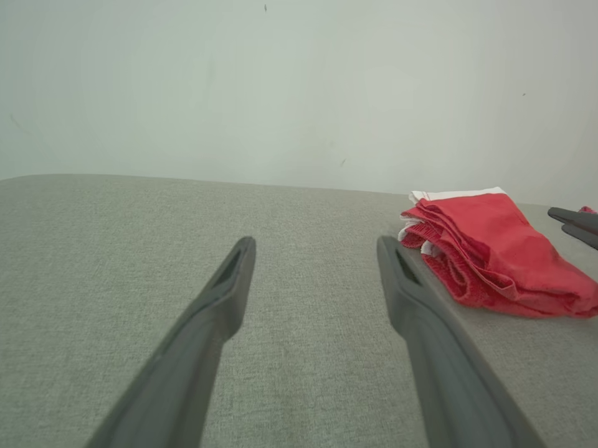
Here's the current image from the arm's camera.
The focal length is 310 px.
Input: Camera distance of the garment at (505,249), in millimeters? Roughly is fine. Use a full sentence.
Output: Seen from the camera, the garment at (505,249) lies at a depth of 257 millimeters.
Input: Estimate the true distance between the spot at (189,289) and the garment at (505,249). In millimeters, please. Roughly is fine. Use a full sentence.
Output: In the real scene, the spot at (189,289) and the garment at (505,249) are separated by 265 millimeters, point to point.
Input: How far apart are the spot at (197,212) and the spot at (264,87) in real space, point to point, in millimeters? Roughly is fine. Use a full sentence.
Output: As the crow flies, the spot at (197,212) to the spot at (264,87) is 294 millimeters.
